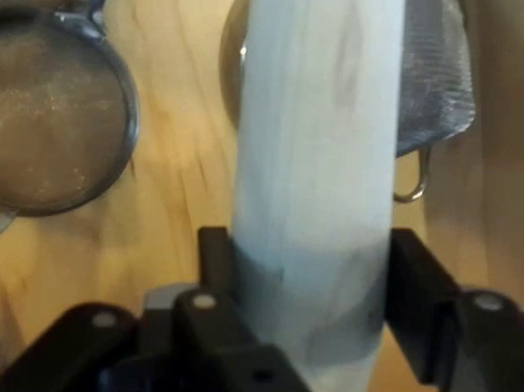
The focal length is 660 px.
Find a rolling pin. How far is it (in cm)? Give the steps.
Location: (323, 95)
Opposite edges: (238, 133), (396, 144)
Apparent span = sqrt((396 - 238)**2 + (144 - 133)**2) = 158 px
True span ~ 3.6 cm
Distance from the camera = focal length * true span / apparent span = 660 * 3.6 / 158 = 15.0 cm
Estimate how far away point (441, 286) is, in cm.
13.5
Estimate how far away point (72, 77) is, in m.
0.235
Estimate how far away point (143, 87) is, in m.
0.249
